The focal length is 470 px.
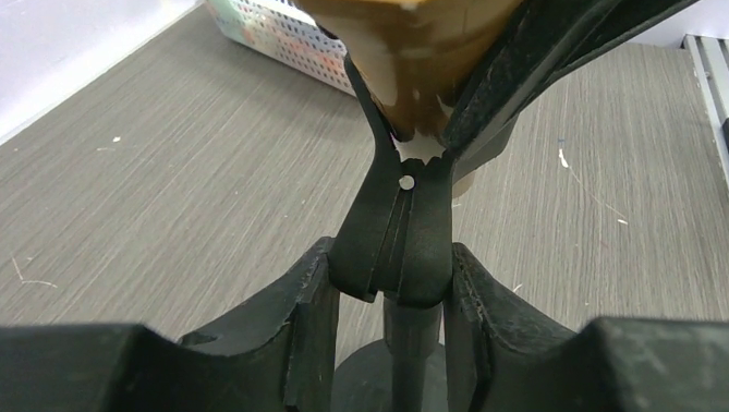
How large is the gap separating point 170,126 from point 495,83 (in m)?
0.487

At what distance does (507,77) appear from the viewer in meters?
0.085

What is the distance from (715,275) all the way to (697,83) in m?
0.305

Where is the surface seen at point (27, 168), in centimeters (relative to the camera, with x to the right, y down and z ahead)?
(-32.4, -3.7, 47.3)

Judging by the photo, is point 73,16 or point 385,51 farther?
point 73,16

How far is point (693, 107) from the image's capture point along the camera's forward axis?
1.660 ft

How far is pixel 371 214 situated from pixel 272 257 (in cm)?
27.8

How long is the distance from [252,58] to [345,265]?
1.798 feet

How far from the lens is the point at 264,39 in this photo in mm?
560

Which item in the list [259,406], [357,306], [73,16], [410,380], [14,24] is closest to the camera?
[259,406]

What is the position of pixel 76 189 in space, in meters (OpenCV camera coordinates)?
(-0.264, -0.016, 0.450)

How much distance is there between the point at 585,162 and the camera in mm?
448

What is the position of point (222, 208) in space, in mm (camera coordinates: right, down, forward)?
(-124, 2, 426)

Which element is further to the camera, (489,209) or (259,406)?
(489,209)

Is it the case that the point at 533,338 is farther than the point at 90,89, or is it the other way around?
the point at 90,89

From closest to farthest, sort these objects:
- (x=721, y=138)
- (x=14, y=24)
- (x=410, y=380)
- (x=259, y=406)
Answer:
(x=259, y=406) < (x=410, y=380) < (x=721, y=138) < (x=14, y=24)

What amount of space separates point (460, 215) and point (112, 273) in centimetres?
28.6

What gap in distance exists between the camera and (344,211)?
16.43 inches

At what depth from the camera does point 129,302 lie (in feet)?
1.188

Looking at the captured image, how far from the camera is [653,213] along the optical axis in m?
0.399

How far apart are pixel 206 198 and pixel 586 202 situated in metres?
0.343

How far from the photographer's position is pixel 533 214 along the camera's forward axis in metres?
0.404

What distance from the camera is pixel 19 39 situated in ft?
1.725
